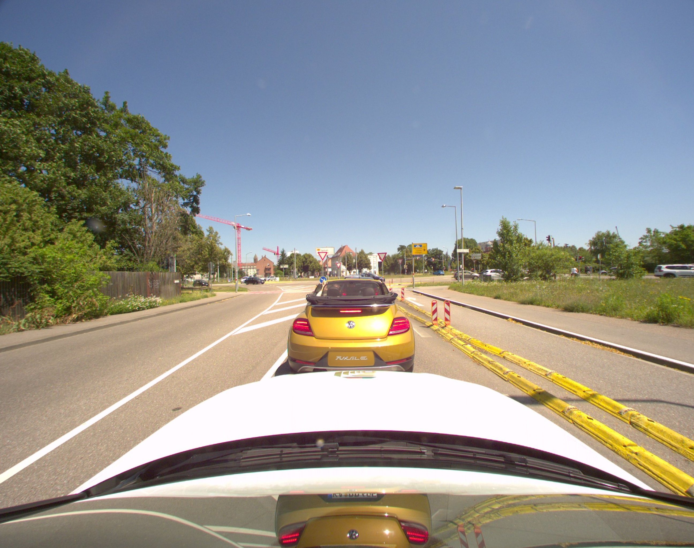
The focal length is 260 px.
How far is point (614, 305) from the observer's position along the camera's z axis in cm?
768

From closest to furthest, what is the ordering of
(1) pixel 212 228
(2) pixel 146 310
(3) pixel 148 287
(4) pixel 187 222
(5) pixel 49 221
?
(5) pixel 49 221 < (2) pixel 146 310 < (3) pixel 148 287 < (4) pixel 187 222 < (1) pixel 212 228

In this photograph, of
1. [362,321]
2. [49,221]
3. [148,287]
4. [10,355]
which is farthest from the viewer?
[148,287]

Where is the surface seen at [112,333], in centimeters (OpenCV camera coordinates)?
(-741, 186, 804)

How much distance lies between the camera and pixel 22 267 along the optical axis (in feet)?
28.9

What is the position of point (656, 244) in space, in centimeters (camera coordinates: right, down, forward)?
(5538, -505, 4727)

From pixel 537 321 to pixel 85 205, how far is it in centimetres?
2226

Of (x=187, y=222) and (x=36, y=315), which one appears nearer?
(x=36, y=315)

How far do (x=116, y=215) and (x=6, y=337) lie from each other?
10.7 meters

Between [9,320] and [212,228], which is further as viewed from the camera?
[212,228]

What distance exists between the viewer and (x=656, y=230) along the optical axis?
4633 cm

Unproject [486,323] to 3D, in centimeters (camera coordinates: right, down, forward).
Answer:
(401, 150, 774)

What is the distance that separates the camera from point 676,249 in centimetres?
4274

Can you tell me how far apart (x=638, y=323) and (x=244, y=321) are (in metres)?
11.4

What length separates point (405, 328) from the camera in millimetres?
3490

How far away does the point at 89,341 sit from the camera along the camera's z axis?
23.1 ft

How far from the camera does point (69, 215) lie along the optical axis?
1511cm

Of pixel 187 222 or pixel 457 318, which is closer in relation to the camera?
pixel 457 318

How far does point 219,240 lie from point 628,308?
41281 mm

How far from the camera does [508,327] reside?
7.11 m

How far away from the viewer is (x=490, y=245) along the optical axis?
2472 centimetres

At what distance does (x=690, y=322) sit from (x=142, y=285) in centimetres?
2146

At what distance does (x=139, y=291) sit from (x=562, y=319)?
19.1 m
